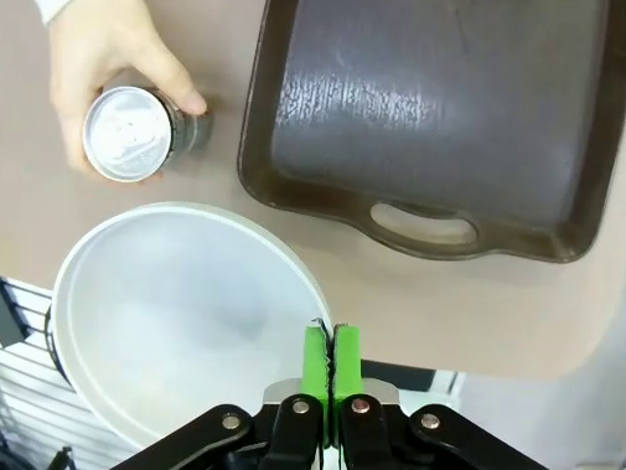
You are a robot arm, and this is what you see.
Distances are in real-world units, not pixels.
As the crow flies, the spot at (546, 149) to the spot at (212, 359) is 29.6 centimetres.
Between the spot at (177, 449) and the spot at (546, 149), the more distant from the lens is the spot at (546, 149).
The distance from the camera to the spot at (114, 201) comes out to 35.0 centimetres.
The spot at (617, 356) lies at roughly 140.1 centimetres from the camera.
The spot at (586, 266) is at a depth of 35.3 centimetres.
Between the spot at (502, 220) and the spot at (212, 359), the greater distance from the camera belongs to the spot at (502, 220).
